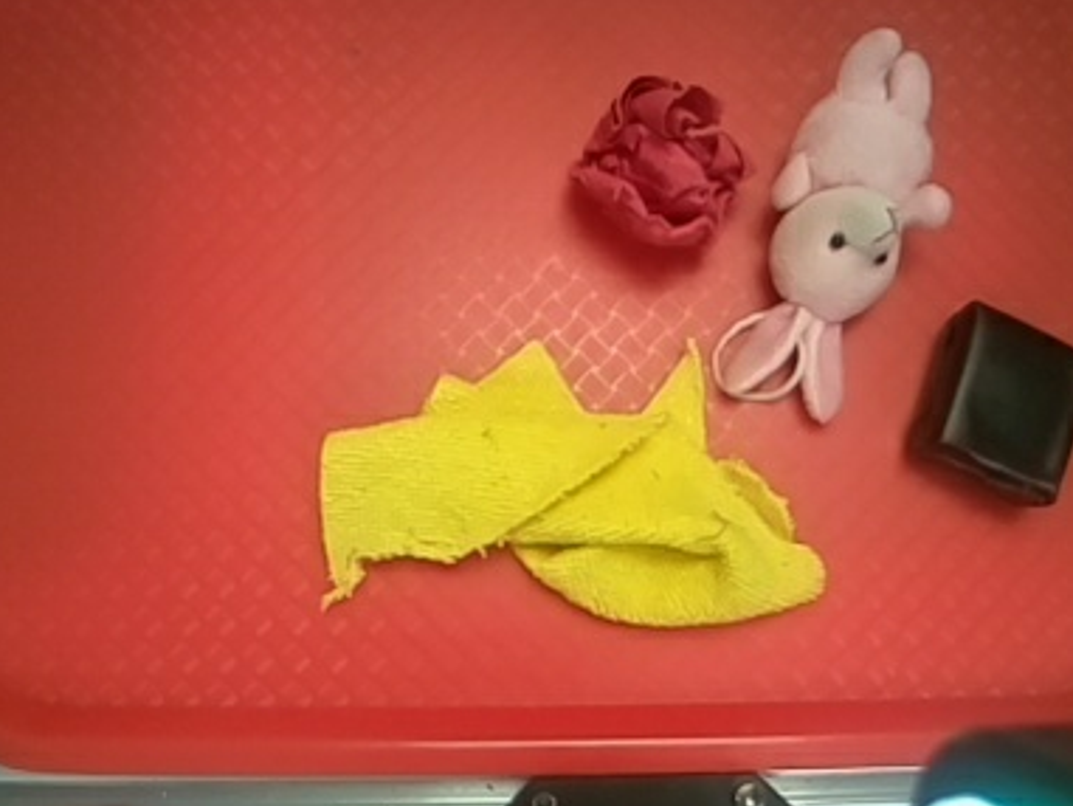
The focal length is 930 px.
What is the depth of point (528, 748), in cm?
26.8
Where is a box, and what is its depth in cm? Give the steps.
Pixel: (1006, 404)
Edge pixels: (974, 480), (1035, 328)
Span in the image = sqrt((1035 - 974)^2 + (480 - 328)^2) = 164 px
Physical span: about 4.8 cm
Depth = focal length * physical span / span in the image = 930 * 4.8 / 164 = 27.2 cm
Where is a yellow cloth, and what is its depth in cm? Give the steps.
Pixel: (559, 500)
Edge pixels: (322, 481), (770, 489)
Span in the image = sqrt((770 - 322)^2 + (489 - 481)^2) = 448 px
Physical span: about 13.3 cm
Depth = focal length * physical span / span in the image = 930 * 13.3 / 448 = 27.6 cm
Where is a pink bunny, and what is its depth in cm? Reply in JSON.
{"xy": [854, 226], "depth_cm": 25.4}
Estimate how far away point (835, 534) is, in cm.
28.6
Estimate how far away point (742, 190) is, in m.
0.291
